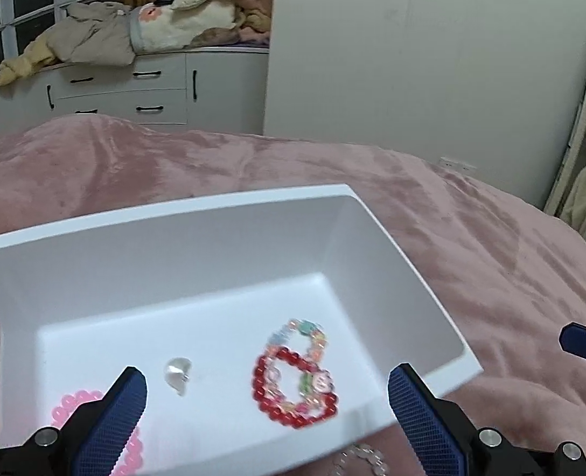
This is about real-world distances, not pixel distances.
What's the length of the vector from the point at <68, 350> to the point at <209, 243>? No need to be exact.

A straight line from the point at <68, 350> to the point at <209, 243> would be 15 cm long.

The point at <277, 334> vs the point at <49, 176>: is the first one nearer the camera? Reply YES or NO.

YES

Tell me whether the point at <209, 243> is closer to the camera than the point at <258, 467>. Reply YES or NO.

NO

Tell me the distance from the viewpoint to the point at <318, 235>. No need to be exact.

The depth of the point at <318, 235> is 29 cm.

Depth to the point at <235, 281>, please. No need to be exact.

The image puts the point at <235, 281> at a depth of 28 cm.

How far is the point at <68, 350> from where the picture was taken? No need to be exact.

The camera sees the point at <68, 350> at a depth of 21 cm.

